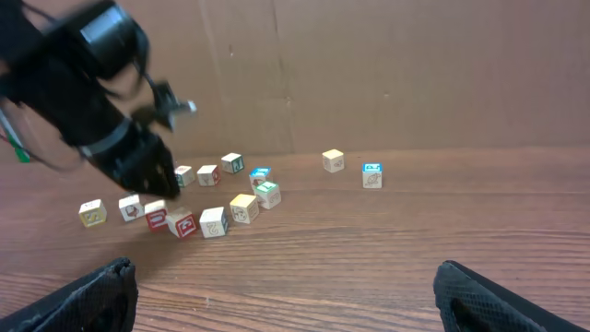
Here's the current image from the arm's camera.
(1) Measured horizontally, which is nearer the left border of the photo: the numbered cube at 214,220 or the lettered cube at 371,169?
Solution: the numbered cube
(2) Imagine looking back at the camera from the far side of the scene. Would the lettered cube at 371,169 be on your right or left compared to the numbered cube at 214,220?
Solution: left
